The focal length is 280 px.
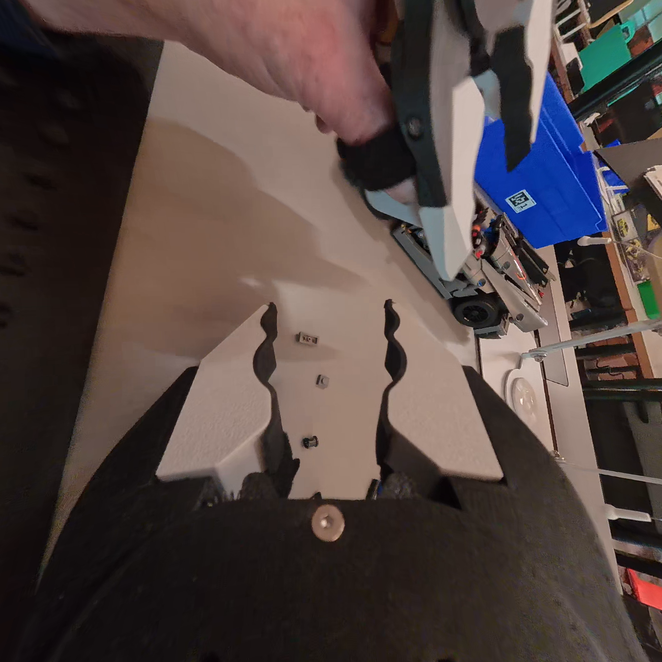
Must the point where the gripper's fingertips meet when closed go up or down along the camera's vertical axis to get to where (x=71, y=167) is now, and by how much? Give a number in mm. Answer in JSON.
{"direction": "up", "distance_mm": 63}

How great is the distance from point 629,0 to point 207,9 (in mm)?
3278

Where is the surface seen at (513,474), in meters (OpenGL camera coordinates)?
(0.040, -0.032, -0.061)

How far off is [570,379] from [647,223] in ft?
5.35

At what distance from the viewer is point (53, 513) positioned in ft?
0.37

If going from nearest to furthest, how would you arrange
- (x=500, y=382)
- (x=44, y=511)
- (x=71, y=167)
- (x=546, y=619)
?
(x=546, y=619), (x=44, y=511), (x=71, y=167), (x=500, y=382)

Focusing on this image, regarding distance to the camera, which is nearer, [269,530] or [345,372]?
[269,530]

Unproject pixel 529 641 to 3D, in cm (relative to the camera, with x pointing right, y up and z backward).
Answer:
(2.7, -4.2, -3.8)

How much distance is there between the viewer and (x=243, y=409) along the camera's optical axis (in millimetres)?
75

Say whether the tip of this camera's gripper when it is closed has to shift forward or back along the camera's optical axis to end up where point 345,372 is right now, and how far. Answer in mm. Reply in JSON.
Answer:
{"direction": "forward", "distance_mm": 71}

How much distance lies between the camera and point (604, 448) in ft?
3.25

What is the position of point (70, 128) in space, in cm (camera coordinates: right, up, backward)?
(-12.7, 9.9, -13.6)

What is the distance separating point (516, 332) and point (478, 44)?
1.302 ft

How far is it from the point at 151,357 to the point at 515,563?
0.17 m

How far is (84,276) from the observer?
12.9 centimetres

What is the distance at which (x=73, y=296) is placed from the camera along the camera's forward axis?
0.12 metres

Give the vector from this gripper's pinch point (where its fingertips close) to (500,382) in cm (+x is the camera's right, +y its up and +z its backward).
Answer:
(21.4, -8.1, -19.9)

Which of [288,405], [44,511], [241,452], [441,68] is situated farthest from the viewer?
[288,405]

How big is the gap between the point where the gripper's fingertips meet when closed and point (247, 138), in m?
0.17

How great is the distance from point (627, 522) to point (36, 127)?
61.05 inches

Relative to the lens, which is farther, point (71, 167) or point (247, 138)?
point (247, 138)

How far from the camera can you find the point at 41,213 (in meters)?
0.12

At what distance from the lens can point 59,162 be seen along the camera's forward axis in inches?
5.13

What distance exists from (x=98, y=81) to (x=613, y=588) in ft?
0.87

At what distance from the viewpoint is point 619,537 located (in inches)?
35.71

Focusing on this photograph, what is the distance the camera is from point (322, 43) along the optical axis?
0.321 feet

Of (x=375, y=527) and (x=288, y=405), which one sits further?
(x=288, y=405)
